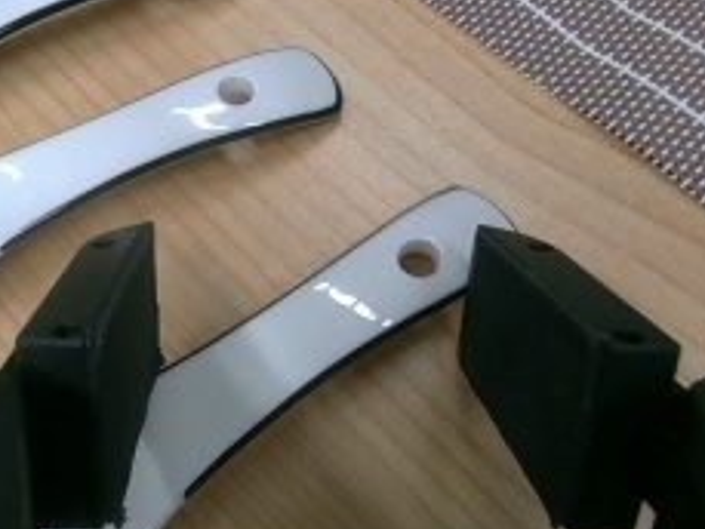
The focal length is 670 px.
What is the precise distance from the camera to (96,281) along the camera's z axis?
0.246 ft

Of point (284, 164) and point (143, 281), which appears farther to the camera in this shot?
point (284, 164)

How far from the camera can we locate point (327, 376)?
0.108m

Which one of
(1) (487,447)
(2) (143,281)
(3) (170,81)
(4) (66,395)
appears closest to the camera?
(4) (66,395)

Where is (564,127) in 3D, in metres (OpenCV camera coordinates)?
(0.039, -0.026, 0.131)

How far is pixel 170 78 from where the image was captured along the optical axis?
13.2 cm

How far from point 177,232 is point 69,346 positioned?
0.192ft

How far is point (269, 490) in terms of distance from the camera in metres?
0.106

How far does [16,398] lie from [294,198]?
0.071 meters

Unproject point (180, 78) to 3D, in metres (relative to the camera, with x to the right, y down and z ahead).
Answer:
(-0.035, -0.038, 0.132)

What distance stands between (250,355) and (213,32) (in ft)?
0.233

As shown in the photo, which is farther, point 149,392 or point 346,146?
point 346,146

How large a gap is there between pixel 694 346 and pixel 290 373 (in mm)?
65

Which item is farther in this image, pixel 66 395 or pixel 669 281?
pixel 669 281

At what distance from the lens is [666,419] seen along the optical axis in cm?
7.3

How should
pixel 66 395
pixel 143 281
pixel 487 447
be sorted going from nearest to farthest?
1. pixel 66 395
2. pixel 143 281
3. pixel 487 447

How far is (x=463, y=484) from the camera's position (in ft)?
0.354

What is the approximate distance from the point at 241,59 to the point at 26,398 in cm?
8.0

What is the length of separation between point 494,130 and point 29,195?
8.6 centimetres

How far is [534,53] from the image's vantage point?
0.448 feet

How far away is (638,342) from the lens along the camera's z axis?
7.2 centimetres

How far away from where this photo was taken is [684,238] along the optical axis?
0.406ft

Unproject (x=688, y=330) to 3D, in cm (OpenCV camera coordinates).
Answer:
(5.3, 1.1, 11.8)
